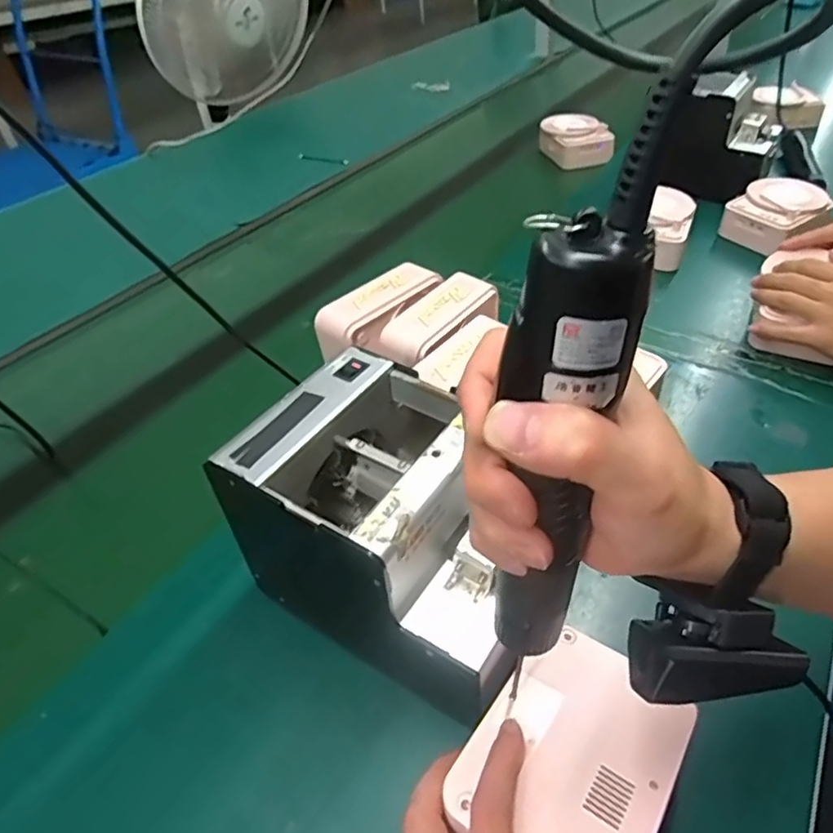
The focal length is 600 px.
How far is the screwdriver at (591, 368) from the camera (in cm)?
22.8
